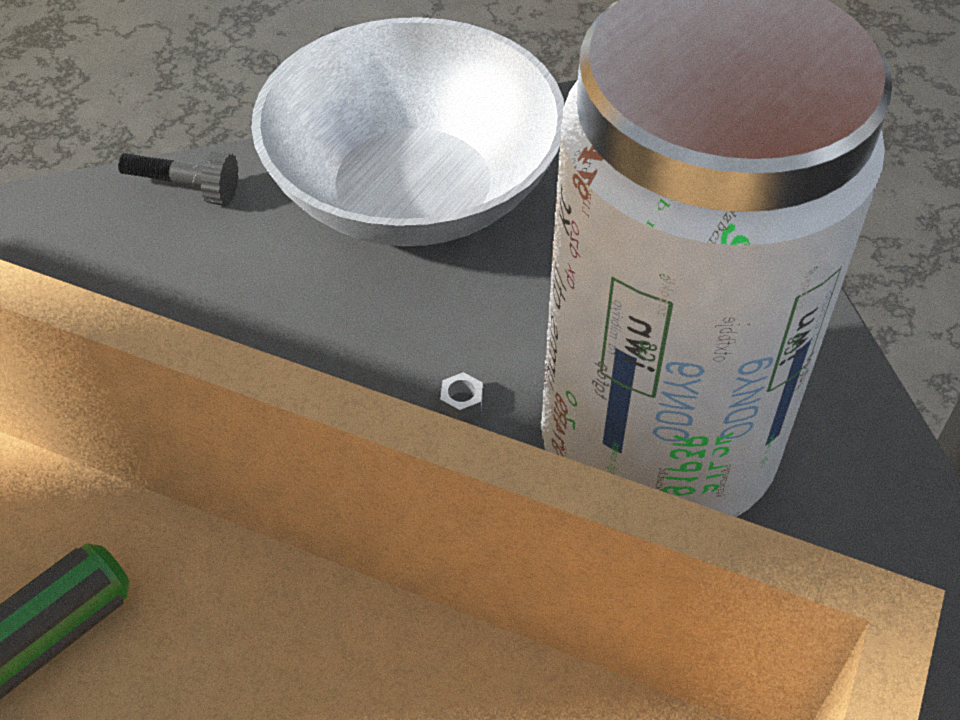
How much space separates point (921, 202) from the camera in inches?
58.82

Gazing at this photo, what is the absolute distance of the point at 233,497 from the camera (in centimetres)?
34.6

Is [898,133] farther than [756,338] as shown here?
Yes

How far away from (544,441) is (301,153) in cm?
14.9

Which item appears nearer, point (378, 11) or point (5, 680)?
point (5, 680)

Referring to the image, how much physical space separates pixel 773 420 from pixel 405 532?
0.102m

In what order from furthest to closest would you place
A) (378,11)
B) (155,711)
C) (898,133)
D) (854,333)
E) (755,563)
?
1. (378,11)
2. (898,133)
3. (854,333)
4. (155,711)
5. (755,563)

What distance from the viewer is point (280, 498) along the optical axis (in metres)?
0.334

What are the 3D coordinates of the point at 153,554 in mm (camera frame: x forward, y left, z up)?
(353, 95, -56)

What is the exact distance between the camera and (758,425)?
0.319m

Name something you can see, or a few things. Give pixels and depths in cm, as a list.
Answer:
- bowl (408, 129): 46.6 cm
- nut (461, 386): 39.1 cm

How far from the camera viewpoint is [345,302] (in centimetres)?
41.7

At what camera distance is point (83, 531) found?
1.174 ft

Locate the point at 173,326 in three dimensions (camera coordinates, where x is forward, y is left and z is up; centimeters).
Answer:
(31.3, 7.9, 0.9)

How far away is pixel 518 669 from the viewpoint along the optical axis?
0.331 m

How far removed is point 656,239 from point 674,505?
0.062 meters

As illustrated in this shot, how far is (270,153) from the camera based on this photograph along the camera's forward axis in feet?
1.376

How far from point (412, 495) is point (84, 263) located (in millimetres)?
188
